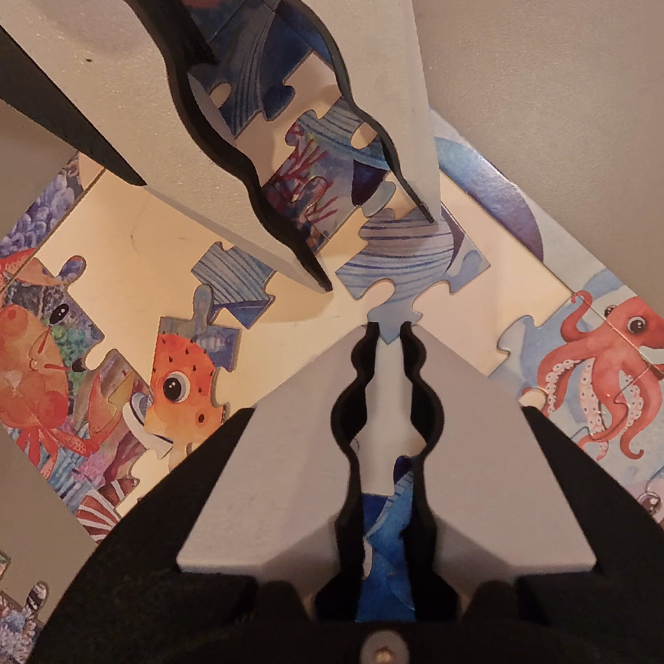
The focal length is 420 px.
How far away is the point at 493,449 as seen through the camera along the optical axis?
0.078 metres

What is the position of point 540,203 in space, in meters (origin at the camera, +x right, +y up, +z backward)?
(0.075, 0.044, -0.144)

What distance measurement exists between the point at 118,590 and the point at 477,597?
0.051 metres

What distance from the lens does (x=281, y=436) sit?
8.7 cm

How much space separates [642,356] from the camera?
128 millimetres

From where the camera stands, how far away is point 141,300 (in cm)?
18.8

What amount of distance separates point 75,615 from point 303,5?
0.123m

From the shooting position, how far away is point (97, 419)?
18.9 cm

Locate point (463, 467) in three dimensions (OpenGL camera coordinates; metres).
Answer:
(0.025, -0.026, -0.075)

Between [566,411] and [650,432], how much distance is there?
2.8 centimetres

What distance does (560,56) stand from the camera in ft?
0.481

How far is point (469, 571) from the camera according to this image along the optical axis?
63 millimetres

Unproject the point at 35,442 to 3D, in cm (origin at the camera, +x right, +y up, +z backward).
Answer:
(-12.4, -5.0, -19.7)

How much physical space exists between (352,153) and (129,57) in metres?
0.080

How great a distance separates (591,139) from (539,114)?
0.79 inches

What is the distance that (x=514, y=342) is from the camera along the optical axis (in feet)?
0.463

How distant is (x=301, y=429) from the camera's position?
0.088 metres
